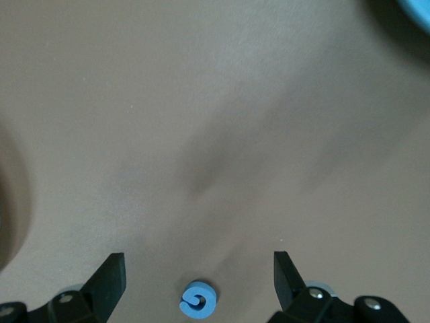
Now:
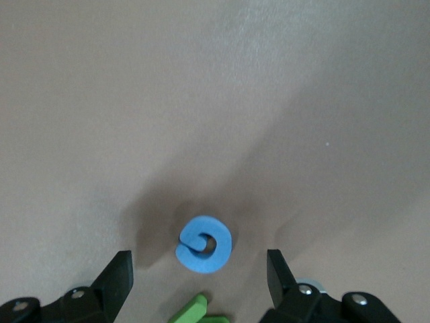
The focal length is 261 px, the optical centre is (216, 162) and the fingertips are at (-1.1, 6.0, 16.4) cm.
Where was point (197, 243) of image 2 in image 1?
[193, 300]
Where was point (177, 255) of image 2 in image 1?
[180, 307]
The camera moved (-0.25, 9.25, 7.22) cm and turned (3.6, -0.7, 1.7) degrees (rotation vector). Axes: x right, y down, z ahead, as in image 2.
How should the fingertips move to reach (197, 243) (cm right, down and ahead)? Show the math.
Same point in image 1: (193, 300)
Lens distortion: small
With the camera's turn undone = (193, 300) rotated by (-3.6, 0.7, -1.7) degrees = (200, 322)
Shift in y = 322 − 243 = 79 px
Pixels from centre = 322 − 162 = 160 px
Depth = (focal length × move down − pixels from centre × move ahead) ÷ shift = (261 × 9.25 − 160 × 7.22) ÷ 79 = (2414.25 − 1155.2) ÷ 79 = 1259.05 ÷ 79 = 15.9 cm
Right of the camera = (x − centre x) × depth ÷ focal length = (197 − 216) × 15.9 ÷ 261 = -1.2 cm
Down from the camera = (y − centre y) × depth ÷ focal length = (243 − 162) × 15.9 ÷ 261 = 4.9 cm
From the fingertips = (right, down, depth) − fingertips = (-1.2, 4.9, 15.9) − (-1.1, 6.0, 16.4) = (-0.1, -1.1, -0.5) cm
Would the fingertips close on that exact spot? maybe
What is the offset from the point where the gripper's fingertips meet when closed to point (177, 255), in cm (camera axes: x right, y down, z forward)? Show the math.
Same point in image 1: (180, 307)
Lens distortion: small
With the camera's turn undone = (180, 307) rotated by (-3.6, 0.7, -1.7) degrees = (187, 330)
Shift in y = 330 − 255 = 75 px
Pixels from centre = 330 − 162 = 168 px
Depth = (focal length × move down − pixels from centre × move ahead) ÷ shift = (261 × 9.25 − 168 × 7.22) ÷ 75 = (2414.25 − 1212.96) ÷ 75 = 1201.29 ÷ 75 = 16.0 cm
Right of the camera = (x − centre x) × depth ÷ focal length = (177 − 216) × 16.0 ÷ 261 = -2.4 cm
Down from the camera = (y − centre y) × depth ÷ focal length = (255 − 162) × 16.0 ÷ 261 = 5.7 cm
From the fingertips = (right, down, depth) − fingertips = (-2.4, 5.7, 16.0) − (-1.1, 6.0, 16.4) = (-1.3, -0.3, -0.4) cm
Would the fingertips close on that exact spot? yes
